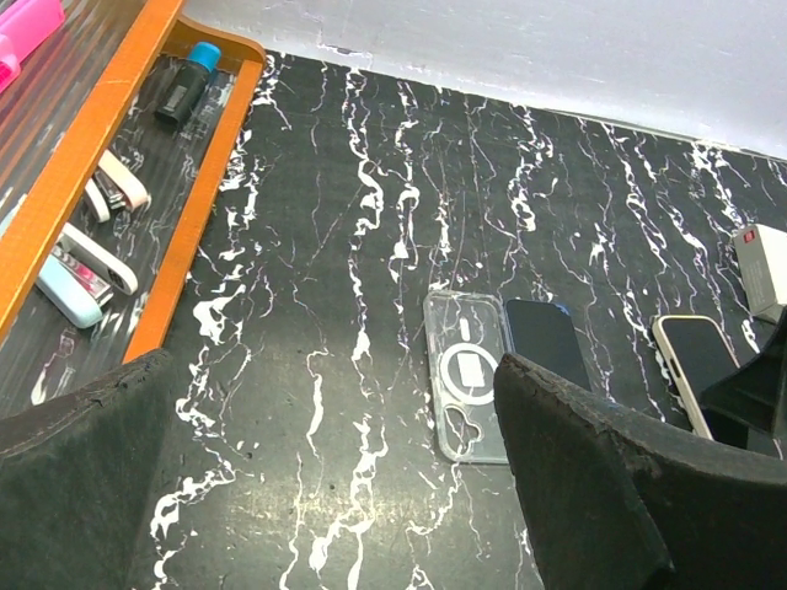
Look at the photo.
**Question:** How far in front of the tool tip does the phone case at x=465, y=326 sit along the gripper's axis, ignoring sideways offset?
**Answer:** 204 millimeters

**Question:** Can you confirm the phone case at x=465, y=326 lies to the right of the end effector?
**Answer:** yes

